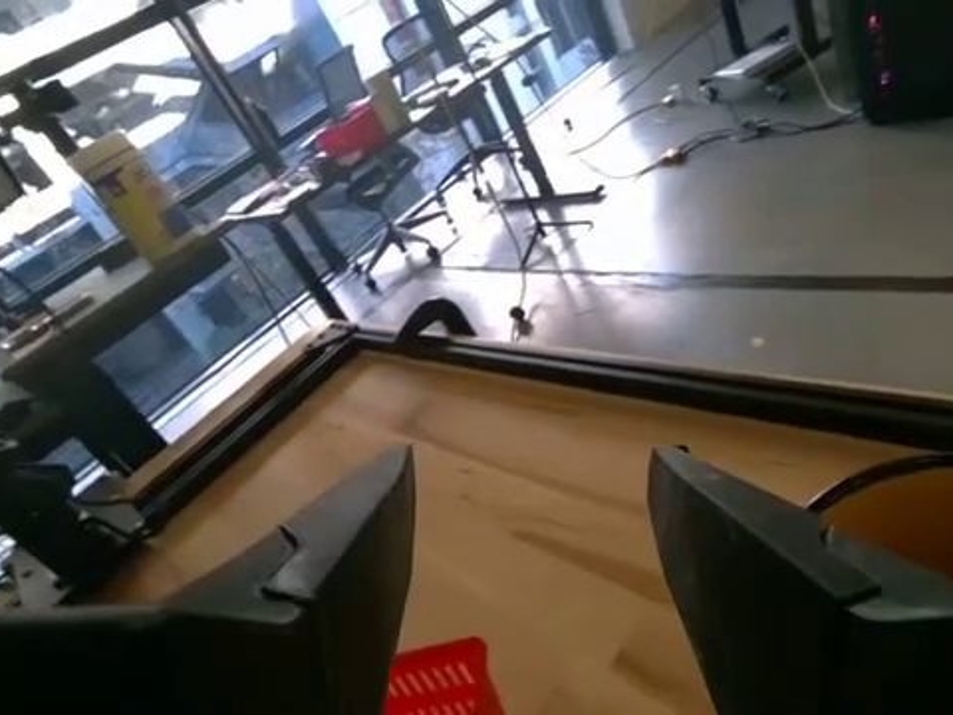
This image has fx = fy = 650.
Query: Depth to the small square red plastic bin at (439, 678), please. Use cm.
Result: 30.3
Query: Sideways move to line up with the small square red plastic bin, please. Use cm.
Result: left by 3.0
Query: To point my fingers straight at the small square red plastic bin, up or down in my image?
Result: down
